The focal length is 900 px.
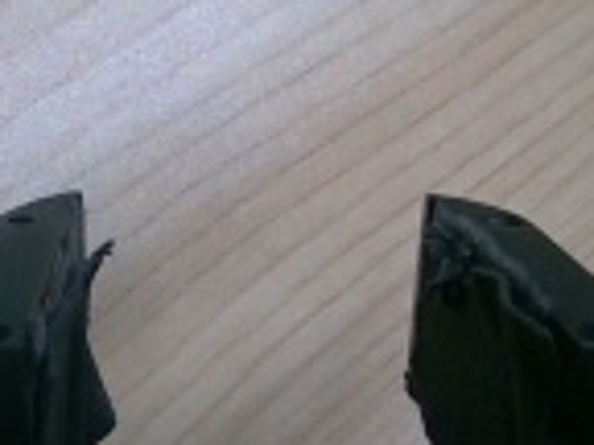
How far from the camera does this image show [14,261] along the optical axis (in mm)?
84

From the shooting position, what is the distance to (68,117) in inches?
5.11

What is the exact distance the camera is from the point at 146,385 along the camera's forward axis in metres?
0.126

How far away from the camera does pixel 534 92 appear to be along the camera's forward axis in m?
0.169

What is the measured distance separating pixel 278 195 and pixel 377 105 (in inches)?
0.99

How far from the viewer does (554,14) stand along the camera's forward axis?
0.175 m

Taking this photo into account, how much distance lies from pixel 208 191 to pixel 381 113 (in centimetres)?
3.5

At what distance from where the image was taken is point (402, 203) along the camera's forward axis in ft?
0.497

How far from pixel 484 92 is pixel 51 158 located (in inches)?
3.08

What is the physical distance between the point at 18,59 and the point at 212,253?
1.60 inches

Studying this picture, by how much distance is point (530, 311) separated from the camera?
0.084 meters

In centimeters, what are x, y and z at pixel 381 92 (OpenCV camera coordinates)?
(1.3, -2.2, 15.5)

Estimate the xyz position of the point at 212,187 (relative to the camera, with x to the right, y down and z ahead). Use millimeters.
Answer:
(-13, -5, 137)

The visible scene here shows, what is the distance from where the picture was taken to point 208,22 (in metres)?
0.143

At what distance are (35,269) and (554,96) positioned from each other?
116mm

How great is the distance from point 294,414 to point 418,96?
0.193 feet

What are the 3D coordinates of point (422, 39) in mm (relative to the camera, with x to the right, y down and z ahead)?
(21, -32, 161)

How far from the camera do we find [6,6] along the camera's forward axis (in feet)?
0.425
